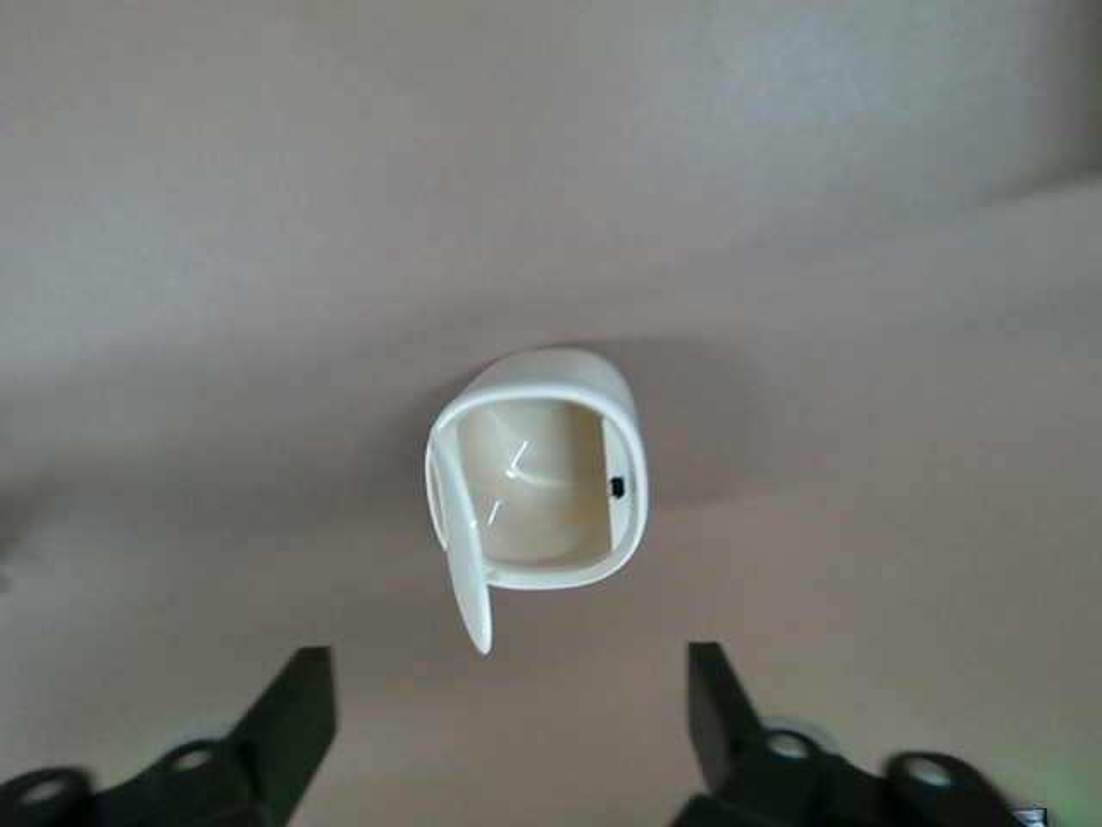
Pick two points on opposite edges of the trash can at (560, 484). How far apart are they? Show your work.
Actual size ~ 13.8 cm
Edges: (432, 525), (646, 458)
Size in the image = sqrt((646 - 432)**2 + (525 - 458)**2) = 224 px
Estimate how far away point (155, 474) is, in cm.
56.9
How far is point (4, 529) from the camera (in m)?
0.601
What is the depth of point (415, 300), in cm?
50.1
